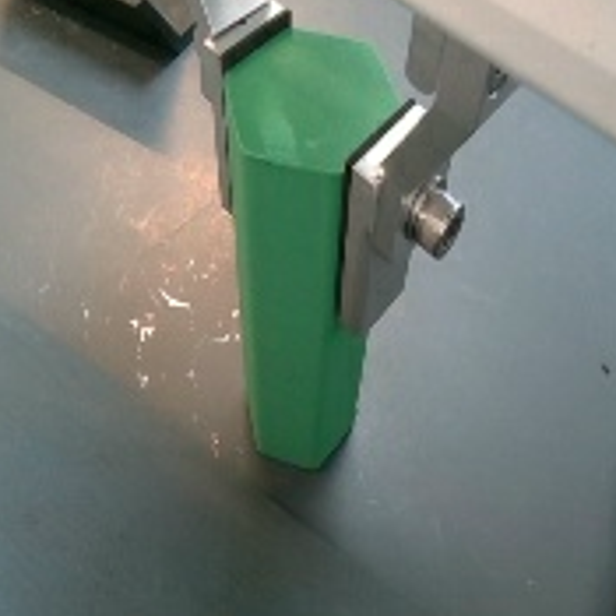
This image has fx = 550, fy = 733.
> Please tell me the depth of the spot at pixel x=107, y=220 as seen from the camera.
23.9 centimeters.
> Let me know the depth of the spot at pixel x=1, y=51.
29.2 centimeters.
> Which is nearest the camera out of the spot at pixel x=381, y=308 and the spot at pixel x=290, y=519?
The spot at pixel x=381, y=308.
